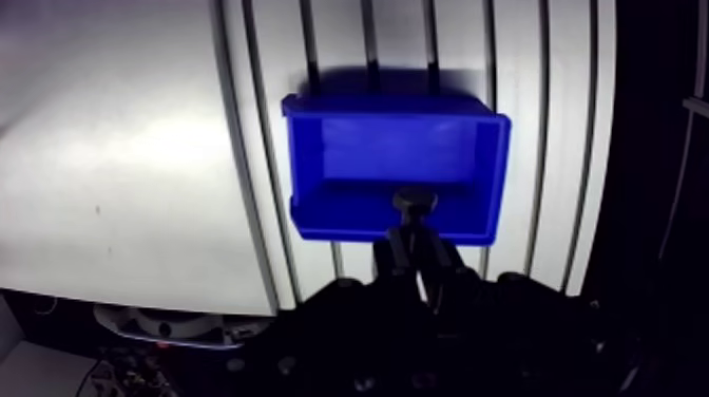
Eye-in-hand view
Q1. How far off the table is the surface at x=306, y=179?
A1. 18 mm

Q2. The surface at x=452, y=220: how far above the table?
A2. 46 mm

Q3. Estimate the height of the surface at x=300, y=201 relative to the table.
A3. 25 mm

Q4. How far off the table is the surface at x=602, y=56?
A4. 0 mm

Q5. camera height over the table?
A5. 335 mm

